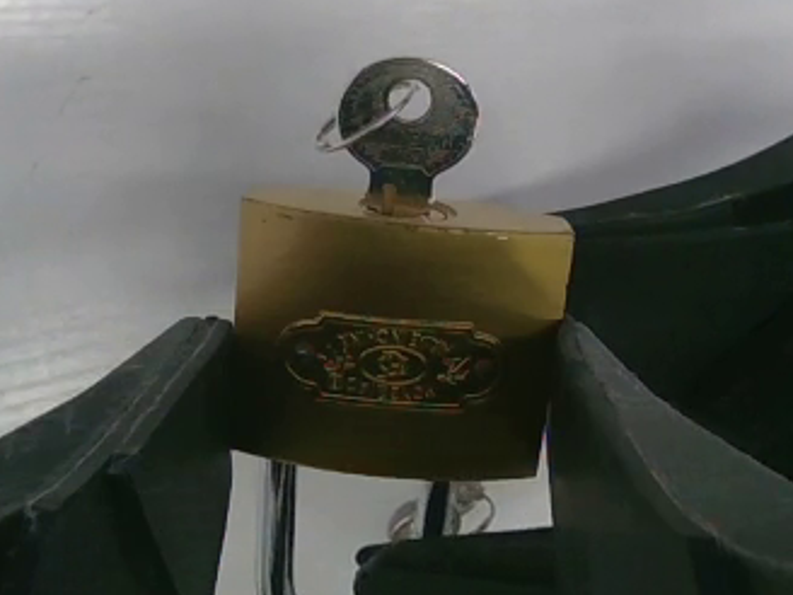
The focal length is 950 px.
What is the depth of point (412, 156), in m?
0.133
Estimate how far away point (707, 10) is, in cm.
31.6
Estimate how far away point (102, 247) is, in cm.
24.6
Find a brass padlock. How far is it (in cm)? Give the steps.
Position in the image: (397, 313)
Edge pixels: (388, 474), (419, 61)
Span in pixels = √((419 − 388)² + (474 − 61)²) = 414 px
True span ≈ 5.8 cm
Depth = focal length × true span ÷ span in pixels = 950 × 5.8 ÷ 414 = 13.3 cm
